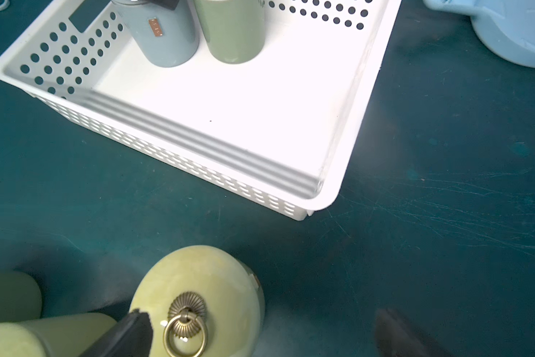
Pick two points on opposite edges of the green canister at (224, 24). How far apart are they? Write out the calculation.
Real size ≈ 7.8 cm
Edges: (200, 24), (264, 24)
Size in the image = 264 - 200 = 64 px
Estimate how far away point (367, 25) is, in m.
0.299
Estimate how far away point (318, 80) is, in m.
0.311
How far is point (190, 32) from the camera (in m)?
0.309
